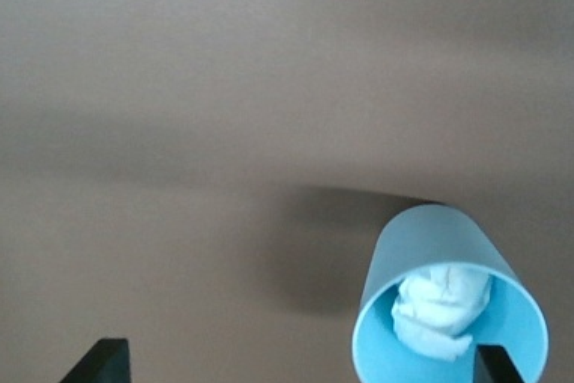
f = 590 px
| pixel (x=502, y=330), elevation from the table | 4.8 centimetres |
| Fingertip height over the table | 14.3 centimetres |
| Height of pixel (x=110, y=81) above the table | 0.0 centimetres |
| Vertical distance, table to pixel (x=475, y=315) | 3.7 centimetres |
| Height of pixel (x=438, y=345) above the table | 4.4 centimetres |
